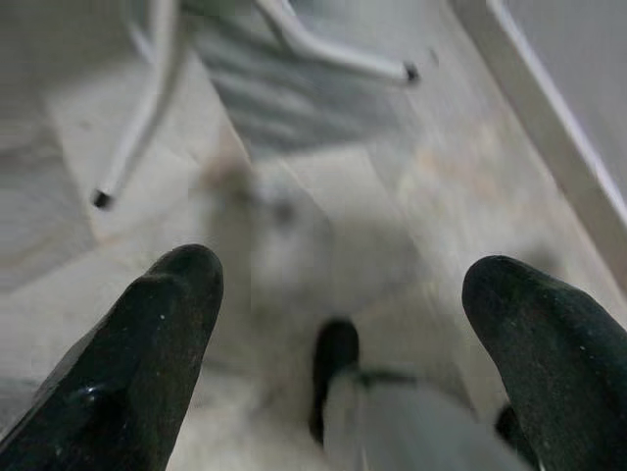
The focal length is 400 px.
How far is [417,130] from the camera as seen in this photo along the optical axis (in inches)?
28.38

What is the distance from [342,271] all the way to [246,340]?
19.0 centimetres

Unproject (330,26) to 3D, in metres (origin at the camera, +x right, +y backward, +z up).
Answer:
(0.021, -0.778, 0.402)

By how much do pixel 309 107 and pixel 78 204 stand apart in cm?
43.0

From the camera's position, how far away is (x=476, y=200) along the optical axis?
0.699 meters

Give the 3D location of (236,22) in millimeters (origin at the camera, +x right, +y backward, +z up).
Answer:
(-159, -755, 398)

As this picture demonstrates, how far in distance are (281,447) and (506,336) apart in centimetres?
61.4

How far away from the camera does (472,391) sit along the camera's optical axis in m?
0.642

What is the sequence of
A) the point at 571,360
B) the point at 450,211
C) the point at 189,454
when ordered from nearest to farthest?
1. the point at 571,360
2. the point at 189,454
3. the point at 450,211

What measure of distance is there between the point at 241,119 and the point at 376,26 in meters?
0.334

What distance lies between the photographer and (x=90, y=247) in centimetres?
64.5

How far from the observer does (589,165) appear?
657 millimetres

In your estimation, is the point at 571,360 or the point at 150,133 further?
the point at 150,133

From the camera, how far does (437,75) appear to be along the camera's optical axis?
2.477ft

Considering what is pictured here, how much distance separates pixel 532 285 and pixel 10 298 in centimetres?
77.2

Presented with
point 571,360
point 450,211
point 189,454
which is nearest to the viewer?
point 571,360

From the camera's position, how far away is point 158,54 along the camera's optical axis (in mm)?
537

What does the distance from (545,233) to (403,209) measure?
25.4 cm

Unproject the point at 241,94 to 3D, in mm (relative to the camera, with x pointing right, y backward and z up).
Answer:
(-141, -715, 246)

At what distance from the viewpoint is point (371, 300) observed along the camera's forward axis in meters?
0.656

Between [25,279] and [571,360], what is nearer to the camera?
[571,360]

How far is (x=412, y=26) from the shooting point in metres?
0.787

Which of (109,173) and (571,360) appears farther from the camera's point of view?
(109,173)
